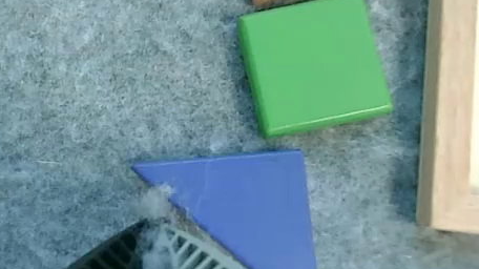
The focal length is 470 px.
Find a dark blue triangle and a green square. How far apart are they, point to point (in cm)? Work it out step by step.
Dark blue triangle: pixel (247, 198), depth: about 12.7 cm
Green square: pixel (313, 63), depth: about 13.0 cm
Difference across the image: about 4.1 cm
Depth difference = 13.0 - 12.7 = 0.3 cm
Straight-line distance = sqrt(difference across the image^2 + depth difference^2) = sqrt(4.1^2 + 0.3^2) = 4.1 cm
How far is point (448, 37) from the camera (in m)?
0.127
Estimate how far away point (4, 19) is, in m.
0.149
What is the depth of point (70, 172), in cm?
14.1
